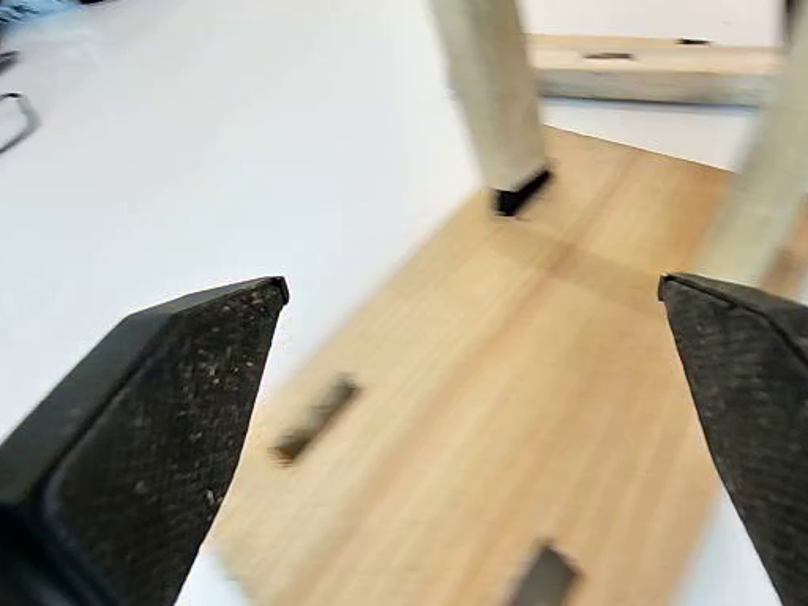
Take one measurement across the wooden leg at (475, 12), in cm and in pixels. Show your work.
Real size: about 2.7 cm
Opposite edges: (438, 24), (515, 1)
Size in the image = sqrt((515 - 438)^2 + (24 - 1)^2) = 80 px
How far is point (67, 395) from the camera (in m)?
0.056
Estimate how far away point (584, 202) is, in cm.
22.5
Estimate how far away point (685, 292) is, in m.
0.089
